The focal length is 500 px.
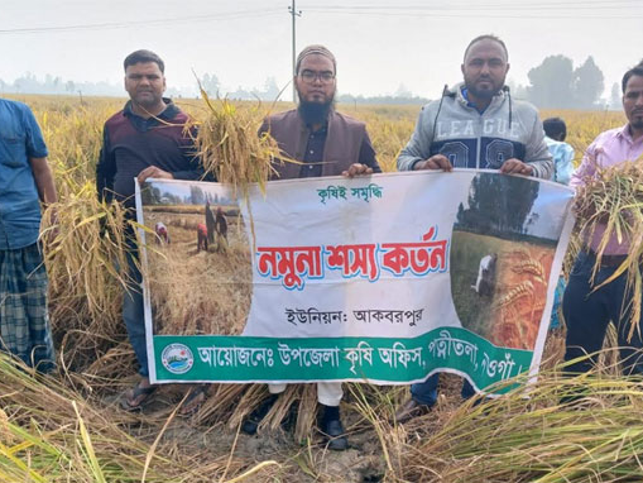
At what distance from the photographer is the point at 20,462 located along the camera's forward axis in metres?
1.25

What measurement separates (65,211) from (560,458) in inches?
86.5

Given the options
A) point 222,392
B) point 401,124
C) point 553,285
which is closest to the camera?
point 553,285

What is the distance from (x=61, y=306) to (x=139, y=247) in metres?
1.11

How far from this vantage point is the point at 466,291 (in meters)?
2.22

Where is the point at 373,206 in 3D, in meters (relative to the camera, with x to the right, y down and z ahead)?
(0.23, -0.16, 2.26)

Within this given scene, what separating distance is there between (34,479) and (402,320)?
1.51 meters

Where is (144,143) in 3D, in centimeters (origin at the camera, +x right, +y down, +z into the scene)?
(-86, -48, 242)

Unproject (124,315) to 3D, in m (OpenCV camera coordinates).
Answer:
(-1.02, 0.38, 2.58)

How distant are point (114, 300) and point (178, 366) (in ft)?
2.53

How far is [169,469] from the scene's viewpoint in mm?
2007

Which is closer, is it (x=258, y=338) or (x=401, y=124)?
(x=258, y=338)

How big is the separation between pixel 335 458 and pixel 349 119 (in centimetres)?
161

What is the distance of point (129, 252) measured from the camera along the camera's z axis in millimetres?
2374

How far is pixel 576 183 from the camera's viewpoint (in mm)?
2198

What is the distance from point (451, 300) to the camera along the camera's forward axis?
225cm

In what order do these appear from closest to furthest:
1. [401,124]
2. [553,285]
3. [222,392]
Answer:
[553,285] → [222,392] → [401,124]

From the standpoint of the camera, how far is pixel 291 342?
2.33 meters

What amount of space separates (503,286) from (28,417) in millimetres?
2224

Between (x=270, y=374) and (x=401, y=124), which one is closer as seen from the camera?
(x=270, y=374)

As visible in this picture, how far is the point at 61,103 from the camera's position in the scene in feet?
73.0

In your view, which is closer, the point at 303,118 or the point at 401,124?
the point at 303,118

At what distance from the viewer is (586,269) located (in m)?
2.25
